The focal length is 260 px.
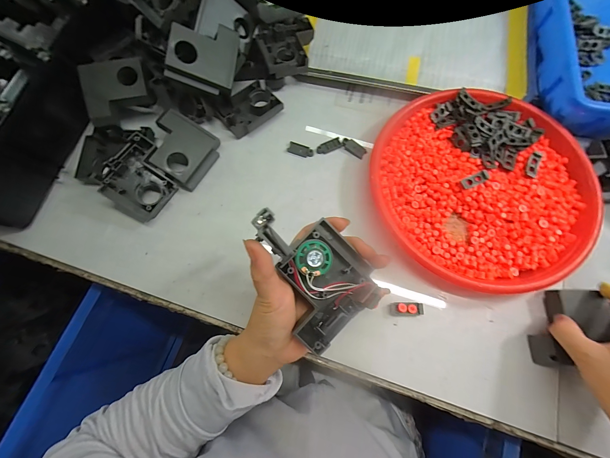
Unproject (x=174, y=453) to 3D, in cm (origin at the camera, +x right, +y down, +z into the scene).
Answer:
(-11.7, 20.0, 23.4)

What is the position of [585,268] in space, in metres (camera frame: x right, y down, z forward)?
(0.330, 0.046, 0.309)

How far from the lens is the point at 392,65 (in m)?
0.39

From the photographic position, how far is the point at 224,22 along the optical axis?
0.34 m

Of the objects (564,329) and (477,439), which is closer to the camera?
(564,329)

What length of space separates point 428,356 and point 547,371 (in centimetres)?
12.0

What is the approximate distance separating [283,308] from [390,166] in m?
0.22

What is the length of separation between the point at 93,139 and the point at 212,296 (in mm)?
260

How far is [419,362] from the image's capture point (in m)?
0.28

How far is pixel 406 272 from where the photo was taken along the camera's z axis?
12.28 inches

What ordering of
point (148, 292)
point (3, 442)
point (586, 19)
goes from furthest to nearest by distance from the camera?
1. point (586, 19)
2. point (3, 442)
3. point (148, 292)

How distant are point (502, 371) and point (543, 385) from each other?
0.137ft

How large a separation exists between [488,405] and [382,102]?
38.8cm

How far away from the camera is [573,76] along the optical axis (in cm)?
31.3

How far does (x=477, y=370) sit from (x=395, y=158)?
25.0cm

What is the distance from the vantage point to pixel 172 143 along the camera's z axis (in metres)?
0.32

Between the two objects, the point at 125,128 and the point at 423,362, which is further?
the point at 125,128

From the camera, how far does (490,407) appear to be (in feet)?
0.88

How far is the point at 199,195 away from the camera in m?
0.34

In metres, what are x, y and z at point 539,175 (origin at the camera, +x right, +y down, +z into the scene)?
(0.284, -0.065, 0.317)

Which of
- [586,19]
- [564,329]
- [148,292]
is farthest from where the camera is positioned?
[586,19]

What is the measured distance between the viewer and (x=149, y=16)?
31.1 centimetres

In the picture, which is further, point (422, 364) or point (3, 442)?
point (3, 442)
